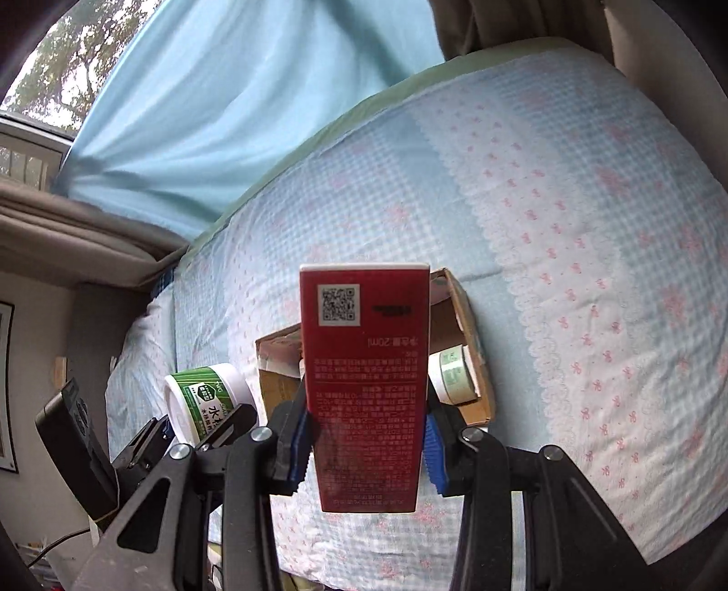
I'm about to grab the red carton. How wide is it?
1. 4.6 inches 2. 8.0 inches 3. 1.5 inches 4. 2.7 inches
3.
Farther one, the small cardboard box at (274, 360) or the white-lidded green jar at (200, 397)?
1. the white-lidded green jar 2. the small cardboard box
2.
How far does the small cardboard box at (274, 360) sit from the red carton at (365, 317)?
1. 15.1 inches 2. 22.4 inches
1.
